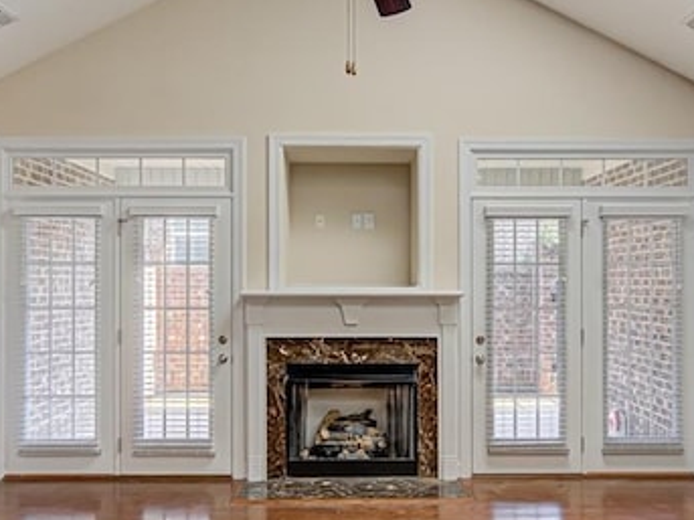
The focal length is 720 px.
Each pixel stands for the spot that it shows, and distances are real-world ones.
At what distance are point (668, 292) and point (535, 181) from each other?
127cm

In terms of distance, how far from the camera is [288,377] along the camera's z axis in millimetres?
5153

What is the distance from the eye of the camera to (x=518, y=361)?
5.21m

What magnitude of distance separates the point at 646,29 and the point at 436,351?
8.55 ft

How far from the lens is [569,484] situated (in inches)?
199

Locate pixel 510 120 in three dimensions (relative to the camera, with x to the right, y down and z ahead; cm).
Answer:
(118, -101, 520)

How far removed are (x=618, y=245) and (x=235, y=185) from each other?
2.82 meters

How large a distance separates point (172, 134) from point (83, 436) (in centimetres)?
227

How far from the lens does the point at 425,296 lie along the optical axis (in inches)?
200

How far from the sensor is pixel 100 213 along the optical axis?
5175 millimetres

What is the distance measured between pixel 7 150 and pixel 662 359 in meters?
5.00

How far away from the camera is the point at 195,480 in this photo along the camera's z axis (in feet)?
16.7

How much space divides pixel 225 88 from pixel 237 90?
0.09 m

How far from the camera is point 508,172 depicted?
5.24 metres

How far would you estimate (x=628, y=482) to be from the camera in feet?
16.7

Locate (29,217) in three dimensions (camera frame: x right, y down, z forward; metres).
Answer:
(-2.30, -0.31, 5.20)

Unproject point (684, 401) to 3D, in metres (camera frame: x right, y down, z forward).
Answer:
(2.46, 1.03, 5.22)

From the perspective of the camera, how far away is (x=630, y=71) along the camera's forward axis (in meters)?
5.20
